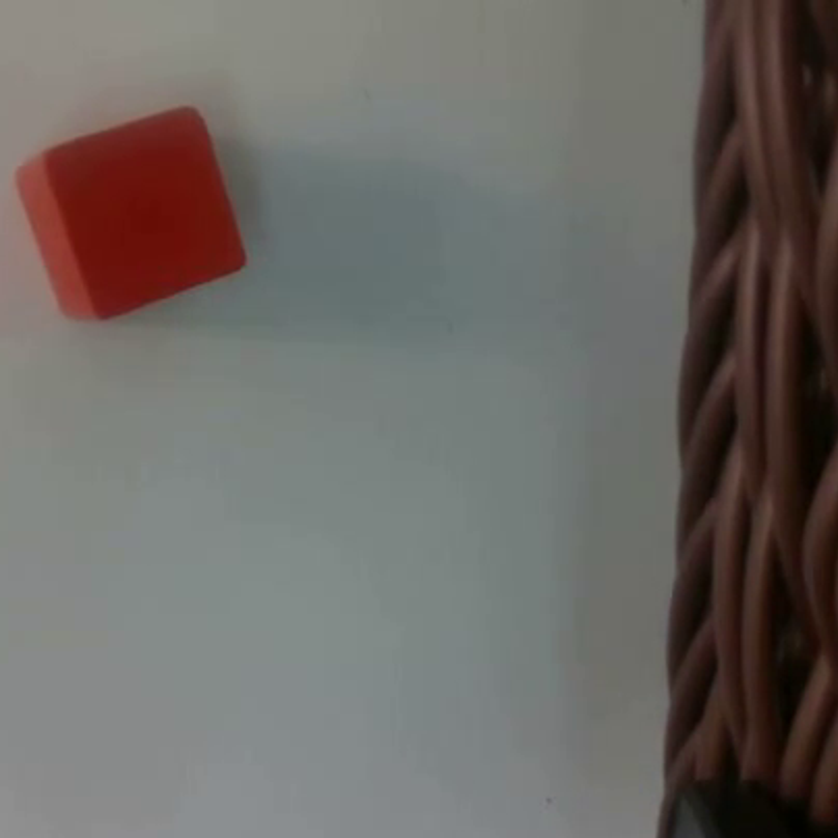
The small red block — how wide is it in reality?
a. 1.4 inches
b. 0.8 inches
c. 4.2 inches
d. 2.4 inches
a
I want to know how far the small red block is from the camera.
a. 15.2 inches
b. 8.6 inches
b
